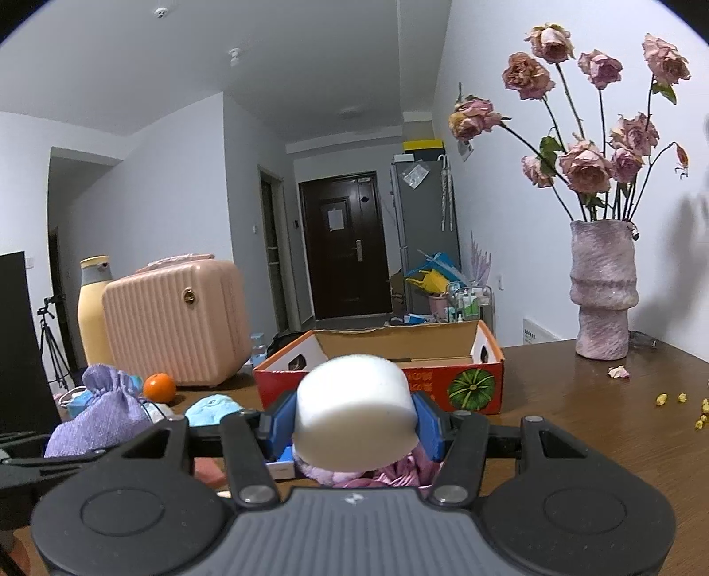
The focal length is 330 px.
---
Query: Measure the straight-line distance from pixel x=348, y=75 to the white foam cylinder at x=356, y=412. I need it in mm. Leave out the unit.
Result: 3411
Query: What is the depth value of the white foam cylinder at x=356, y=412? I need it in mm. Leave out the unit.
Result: 119
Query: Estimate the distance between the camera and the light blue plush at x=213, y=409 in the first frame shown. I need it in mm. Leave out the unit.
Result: 404
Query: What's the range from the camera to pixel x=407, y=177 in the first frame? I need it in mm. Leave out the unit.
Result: 2844
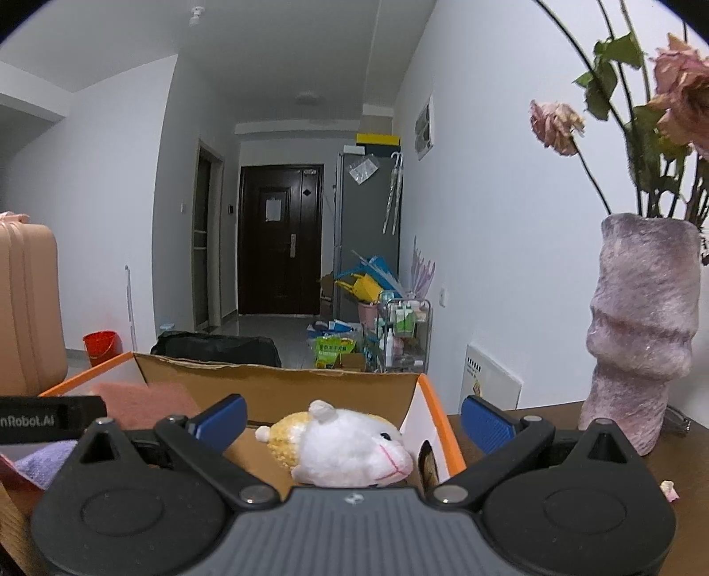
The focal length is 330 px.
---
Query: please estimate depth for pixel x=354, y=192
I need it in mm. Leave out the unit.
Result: 2644
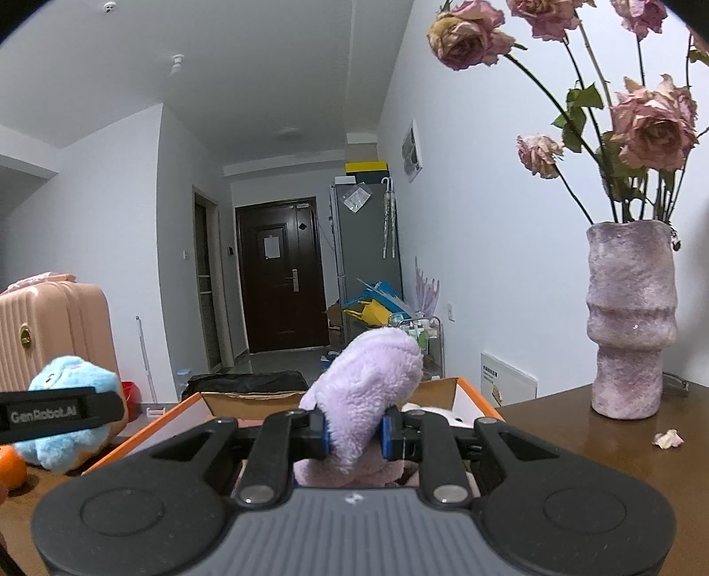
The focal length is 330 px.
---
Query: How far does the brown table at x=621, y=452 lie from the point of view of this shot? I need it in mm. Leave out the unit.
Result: 239
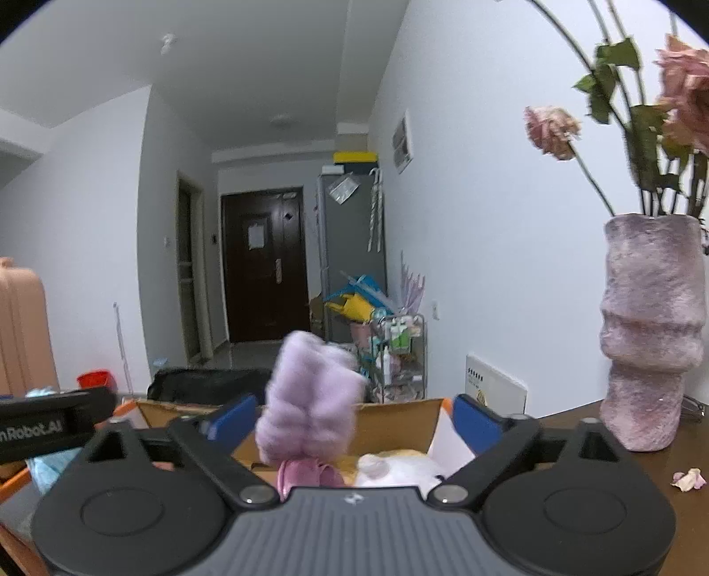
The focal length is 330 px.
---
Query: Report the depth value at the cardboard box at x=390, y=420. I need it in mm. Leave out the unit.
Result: 290
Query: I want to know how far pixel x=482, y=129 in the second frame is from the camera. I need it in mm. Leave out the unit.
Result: 1042
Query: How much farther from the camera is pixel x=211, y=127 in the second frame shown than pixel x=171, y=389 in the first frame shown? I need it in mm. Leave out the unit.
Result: 2436
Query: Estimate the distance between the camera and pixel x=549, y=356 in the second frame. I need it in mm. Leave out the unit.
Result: 722
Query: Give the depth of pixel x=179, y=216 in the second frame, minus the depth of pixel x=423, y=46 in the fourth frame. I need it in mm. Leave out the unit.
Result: 1371
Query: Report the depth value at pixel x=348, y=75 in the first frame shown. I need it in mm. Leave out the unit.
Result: 2550
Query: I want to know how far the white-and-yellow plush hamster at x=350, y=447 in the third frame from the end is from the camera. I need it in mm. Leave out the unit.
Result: 157
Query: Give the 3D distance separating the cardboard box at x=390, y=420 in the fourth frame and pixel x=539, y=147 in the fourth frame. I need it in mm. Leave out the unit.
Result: 330
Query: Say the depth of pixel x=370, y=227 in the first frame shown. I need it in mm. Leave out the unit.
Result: 4717
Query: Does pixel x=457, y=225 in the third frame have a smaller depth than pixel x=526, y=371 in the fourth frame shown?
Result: no
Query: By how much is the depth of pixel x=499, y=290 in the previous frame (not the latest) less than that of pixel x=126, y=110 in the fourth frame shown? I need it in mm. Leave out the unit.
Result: 761
